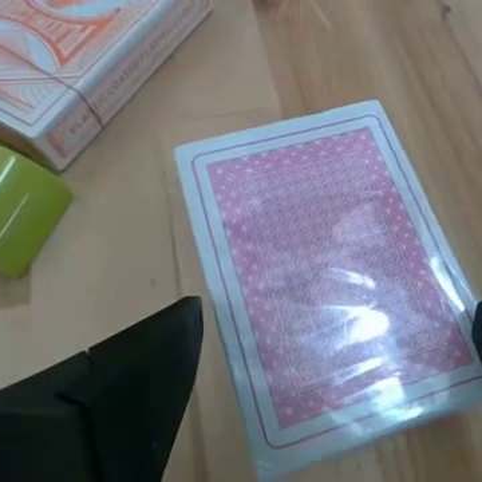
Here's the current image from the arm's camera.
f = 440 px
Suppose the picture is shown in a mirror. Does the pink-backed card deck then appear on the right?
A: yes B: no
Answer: B
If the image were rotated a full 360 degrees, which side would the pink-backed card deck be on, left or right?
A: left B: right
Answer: B
